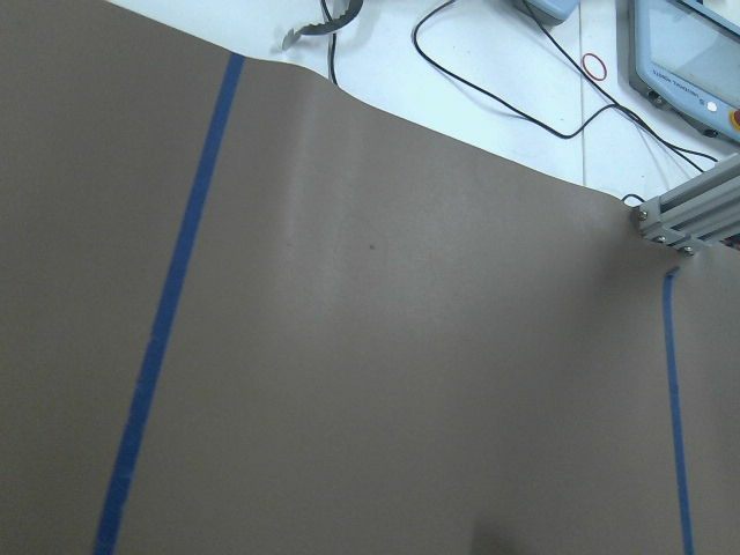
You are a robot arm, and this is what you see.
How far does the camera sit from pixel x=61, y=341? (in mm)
288
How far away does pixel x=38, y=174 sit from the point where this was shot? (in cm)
31.0
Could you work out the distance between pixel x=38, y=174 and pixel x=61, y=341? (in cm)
10.1
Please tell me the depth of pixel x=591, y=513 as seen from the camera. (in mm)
376
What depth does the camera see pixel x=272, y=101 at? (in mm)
382
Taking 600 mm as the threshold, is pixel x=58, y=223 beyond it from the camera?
no
